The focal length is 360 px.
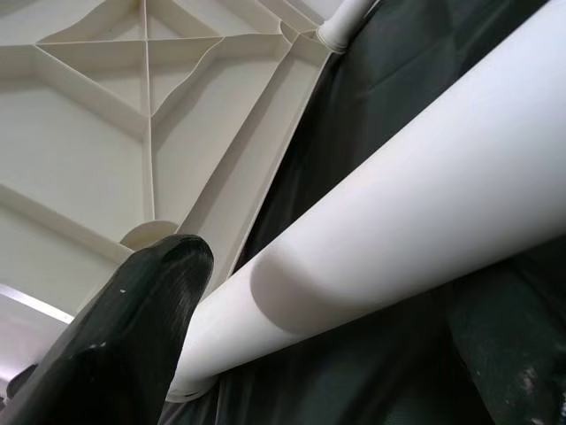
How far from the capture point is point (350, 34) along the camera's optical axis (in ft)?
1.54

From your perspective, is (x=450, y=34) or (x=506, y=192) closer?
(x=506, y=192)

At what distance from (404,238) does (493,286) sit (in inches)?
0.77

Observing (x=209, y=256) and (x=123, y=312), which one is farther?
(x=209, y=256)

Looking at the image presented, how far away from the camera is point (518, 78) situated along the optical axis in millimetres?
61

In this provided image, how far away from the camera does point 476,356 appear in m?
0.07

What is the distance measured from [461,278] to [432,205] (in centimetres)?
2.1

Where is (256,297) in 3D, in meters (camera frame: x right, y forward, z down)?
(-0.008, 0.120, 0.030)

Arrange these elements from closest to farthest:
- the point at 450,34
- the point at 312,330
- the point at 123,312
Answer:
the point at 123,312 < the point at 312,330 < the point at 450,34

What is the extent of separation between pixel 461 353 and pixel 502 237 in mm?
28

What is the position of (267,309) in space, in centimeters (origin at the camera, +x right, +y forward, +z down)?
(-0.5, 11.7, 3.3)

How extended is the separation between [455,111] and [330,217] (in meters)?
0.04

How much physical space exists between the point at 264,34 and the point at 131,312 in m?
0.42

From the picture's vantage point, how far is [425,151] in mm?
72

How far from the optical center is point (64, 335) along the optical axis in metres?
0.06

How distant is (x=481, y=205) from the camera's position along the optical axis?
0.07 metres

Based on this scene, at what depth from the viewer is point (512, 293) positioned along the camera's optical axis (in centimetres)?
6.8

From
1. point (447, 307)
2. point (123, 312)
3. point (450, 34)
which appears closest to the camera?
point (123, 312)

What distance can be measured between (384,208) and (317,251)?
0.02 meters

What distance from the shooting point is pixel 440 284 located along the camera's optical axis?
3.33 inches

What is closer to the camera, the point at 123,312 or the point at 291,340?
the point at 123,312

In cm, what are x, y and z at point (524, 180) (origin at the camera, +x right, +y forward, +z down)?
(4.2, 6.1, -0.5)

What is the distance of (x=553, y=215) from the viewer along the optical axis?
0.06 m
